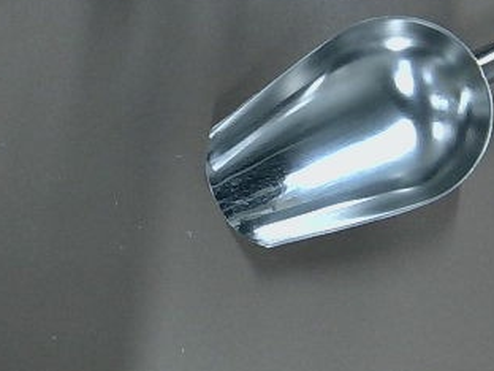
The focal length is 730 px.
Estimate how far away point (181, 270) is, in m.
0.399
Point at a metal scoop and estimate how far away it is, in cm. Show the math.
Position in the image: (372, 127)
Edges: (401, 18), (474, 164)
Span in pixels = √((474 - 401)² + (164 - 18)²) = 163 px
Actual span ≈ 8.1 cm
Distance = focal length × actual span / span in pixels = 730 × 8.1 / 163 = 36.3 cm
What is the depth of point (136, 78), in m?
0.412
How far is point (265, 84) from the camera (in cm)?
41.0
